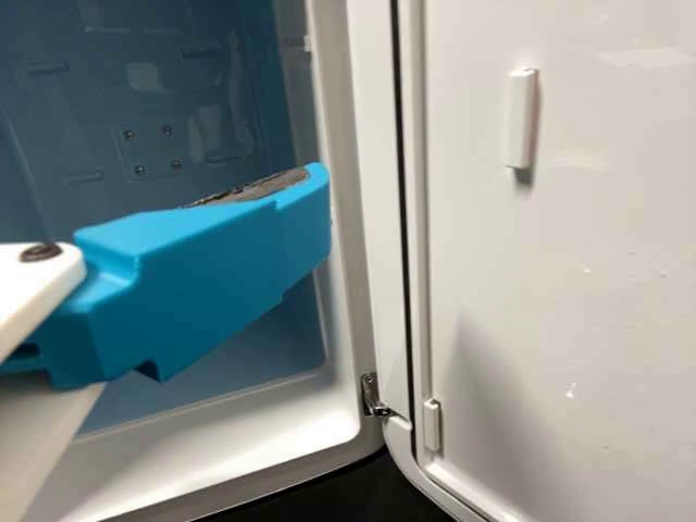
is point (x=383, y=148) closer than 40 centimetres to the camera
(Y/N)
Y
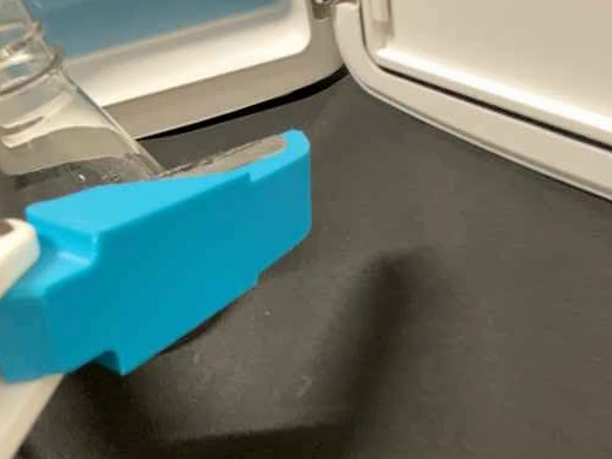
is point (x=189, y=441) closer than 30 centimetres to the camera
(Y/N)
Y
